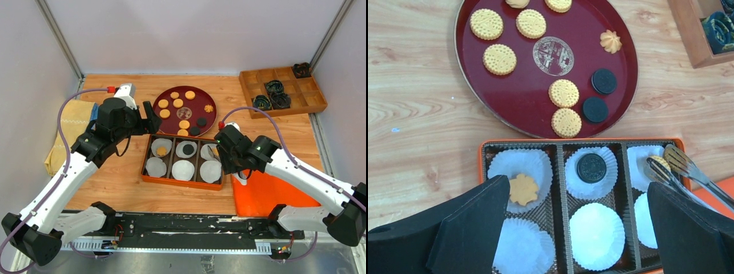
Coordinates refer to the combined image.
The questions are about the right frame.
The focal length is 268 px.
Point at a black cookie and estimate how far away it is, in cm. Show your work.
Location: (591, 168)
Edge pixels: (576, 168), (606, 168)
Span in pixels = 606 - 576 = 30 px
Physical span ~ 4.7 cm
Distance = focal length * physical span / span in pixels = 268 * 4.7 / 30 = 42.0 cm
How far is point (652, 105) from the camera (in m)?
0.504
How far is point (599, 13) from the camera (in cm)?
48.9
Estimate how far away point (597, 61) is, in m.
0.471
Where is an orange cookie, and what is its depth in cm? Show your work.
Location: (523, 189)
Edge pixels: (523, 174), (524, 205)
Span in pixels = sqrt((524 - 523)**2 + (205 - 174)**2) = 31 px
Physical span ~ 4.3 cm
Distance = focal length * physical span / span in pixels = 268 * 4.3 / 31 = 37.2 cm
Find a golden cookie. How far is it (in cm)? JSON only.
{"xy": [662, 161], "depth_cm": 45.2}
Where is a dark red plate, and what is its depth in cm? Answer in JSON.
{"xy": [521, 92], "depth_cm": 40.9}
